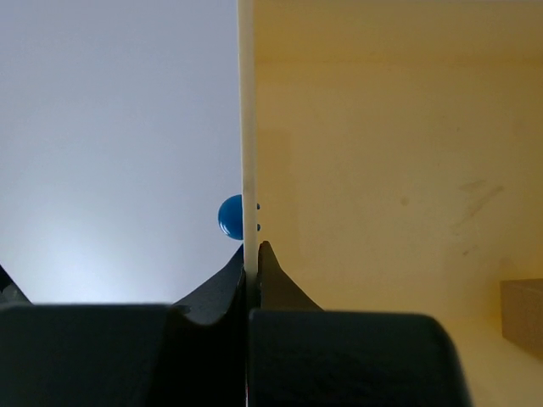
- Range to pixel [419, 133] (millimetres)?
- 185 millimetres.
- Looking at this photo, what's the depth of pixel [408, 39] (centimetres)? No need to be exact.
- 16 centimetres.
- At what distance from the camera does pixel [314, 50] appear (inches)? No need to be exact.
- 6 inches.
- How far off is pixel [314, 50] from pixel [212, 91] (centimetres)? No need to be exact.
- 42 centimetres.
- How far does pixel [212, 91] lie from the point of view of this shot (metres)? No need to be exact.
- 0.55 metres.
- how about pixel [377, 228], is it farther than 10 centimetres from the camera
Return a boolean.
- True
